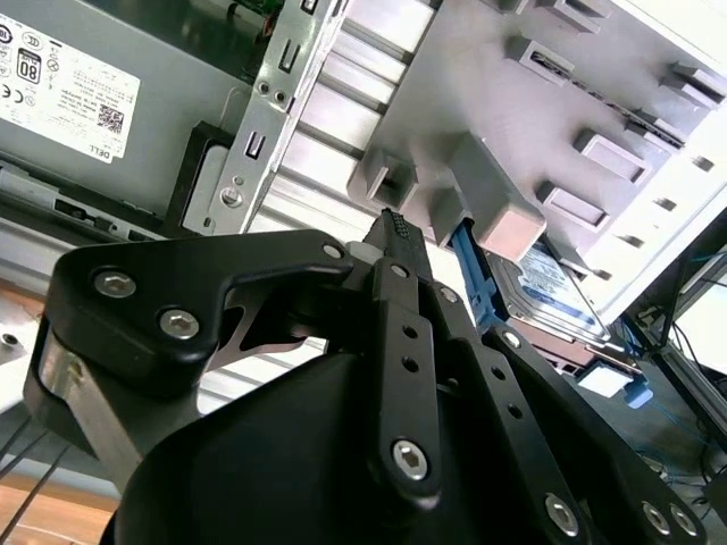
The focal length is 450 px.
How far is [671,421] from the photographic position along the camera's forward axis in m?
1.69

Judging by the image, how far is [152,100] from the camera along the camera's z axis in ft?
0.62

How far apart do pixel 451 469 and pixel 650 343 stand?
1.25 meters

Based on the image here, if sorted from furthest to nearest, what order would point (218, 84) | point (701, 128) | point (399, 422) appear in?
point (701, 128), point (218, 84), point (399, 422)

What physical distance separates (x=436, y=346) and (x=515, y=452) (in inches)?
1.52

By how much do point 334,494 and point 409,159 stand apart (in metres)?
0.32

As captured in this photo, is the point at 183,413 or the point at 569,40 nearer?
the point at 183,413

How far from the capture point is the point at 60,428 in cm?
8.7

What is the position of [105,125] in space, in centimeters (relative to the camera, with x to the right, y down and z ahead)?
(-11.2, -6.2, 19.3)

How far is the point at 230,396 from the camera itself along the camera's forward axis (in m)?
0.50

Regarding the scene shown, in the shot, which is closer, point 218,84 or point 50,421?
point 50,421

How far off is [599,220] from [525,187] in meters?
0.07

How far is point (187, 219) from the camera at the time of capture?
0.669ft

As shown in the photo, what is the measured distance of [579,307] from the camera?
11.88 inches

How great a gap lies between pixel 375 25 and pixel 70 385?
1.001ft

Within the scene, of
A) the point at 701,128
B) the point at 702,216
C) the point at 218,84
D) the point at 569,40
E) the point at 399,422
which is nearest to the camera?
the point at 399,422

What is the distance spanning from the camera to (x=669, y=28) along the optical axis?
30.7 cm

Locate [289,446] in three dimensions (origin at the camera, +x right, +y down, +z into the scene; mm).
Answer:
(-11, 27, 67)

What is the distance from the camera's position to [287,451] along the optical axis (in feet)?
0.22

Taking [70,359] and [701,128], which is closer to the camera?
[70,359]

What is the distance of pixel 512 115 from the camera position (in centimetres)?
33.5

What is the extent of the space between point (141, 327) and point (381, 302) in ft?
0.17

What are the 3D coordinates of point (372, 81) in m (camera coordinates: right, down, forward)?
(0.007, -0.138, 0.330)
